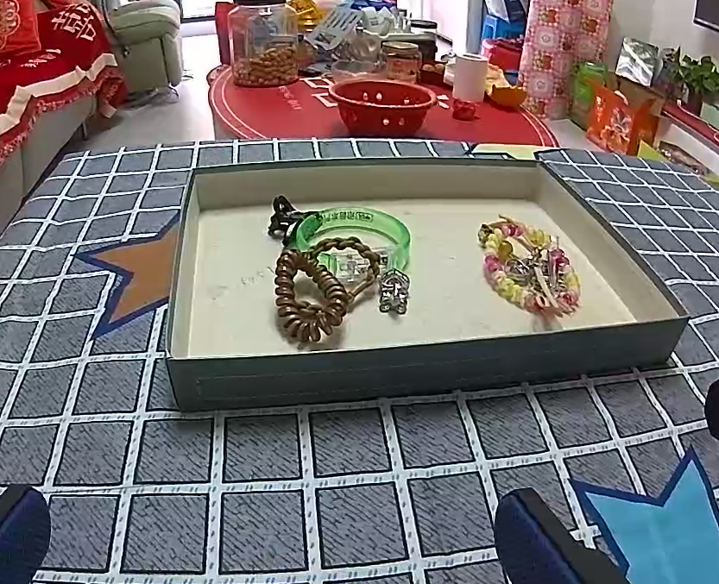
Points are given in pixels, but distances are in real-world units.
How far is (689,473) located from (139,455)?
0.28 meters

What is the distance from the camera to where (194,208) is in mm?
375

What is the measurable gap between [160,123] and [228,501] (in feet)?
7.68

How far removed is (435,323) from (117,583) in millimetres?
211

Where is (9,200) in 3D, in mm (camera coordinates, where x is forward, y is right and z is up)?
(1171, -904, 263)

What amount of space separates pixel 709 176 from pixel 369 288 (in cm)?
201.1

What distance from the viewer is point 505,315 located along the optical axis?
0.31m

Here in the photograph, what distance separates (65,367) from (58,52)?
191.8 centimetres

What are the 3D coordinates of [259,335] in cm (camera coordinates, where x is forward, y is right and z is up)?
(28.5, -5.4, -2.4)

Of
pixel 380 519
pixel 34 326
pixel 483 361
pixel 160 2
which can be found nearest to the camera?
pixel 380 519

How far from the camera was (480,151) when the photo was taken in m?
0.54

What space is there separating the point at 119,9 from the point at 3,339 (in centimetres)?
280.6

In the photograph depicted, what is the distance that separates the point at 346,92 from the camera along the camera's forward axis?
90.9 cm

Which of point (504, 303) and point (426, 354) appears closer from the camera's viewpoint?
point (426, 354)

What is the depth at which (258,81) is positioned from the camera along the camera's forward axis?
1.15 m

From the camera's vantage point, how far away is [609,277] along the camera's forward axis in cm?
35.4

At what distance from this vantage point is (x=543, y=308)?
1.040 feet

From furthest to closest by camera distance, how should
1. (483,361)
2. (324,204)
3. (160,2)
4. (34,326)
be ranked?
(160,2)
(324,204)
(34,326)
(483,361)

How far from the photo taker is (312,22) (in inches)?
56.02

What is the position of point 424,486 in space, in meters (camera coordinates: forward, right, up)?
(0.218, 0.030, -0.083)

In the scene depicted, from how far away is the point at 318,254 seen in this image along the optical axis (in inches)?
12.53

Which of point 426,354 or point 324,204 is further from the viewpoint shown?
point 324,204
